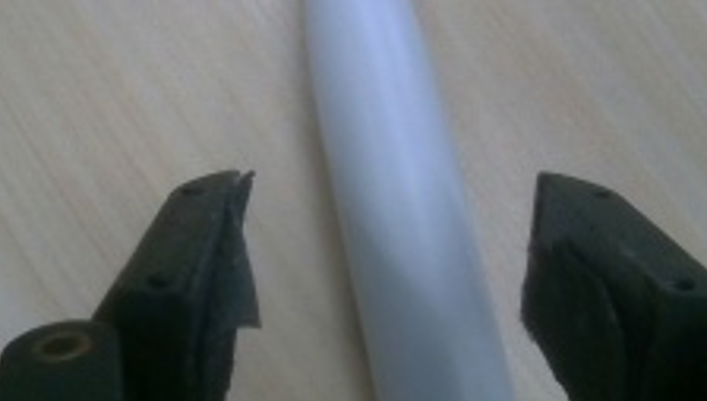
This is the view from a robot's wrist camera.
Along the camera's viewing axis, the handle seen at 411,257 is 110 mm out.
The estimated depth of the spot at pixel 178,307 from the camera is 68 mm.
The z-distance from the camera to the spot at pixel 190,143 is 146 mm.
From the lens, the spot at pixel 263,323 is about 142 mm away.
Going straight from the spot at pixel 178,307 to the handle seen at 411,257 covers 50 mm.
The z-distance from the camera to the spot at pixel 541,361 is 148 mm.
